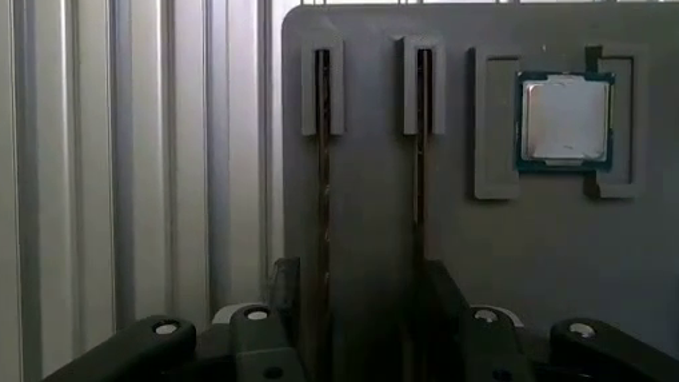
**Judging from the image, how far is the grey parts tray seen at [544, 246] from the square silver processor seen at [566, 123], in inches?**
2.0 inches

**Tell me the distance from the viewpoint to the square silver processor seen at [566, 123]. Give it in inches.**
7.7 inches

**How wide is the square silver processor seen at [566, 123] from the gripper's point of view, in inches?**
1.3 inches

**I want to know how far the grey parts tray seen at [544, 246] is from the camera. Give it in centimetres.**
20.9 centimetres

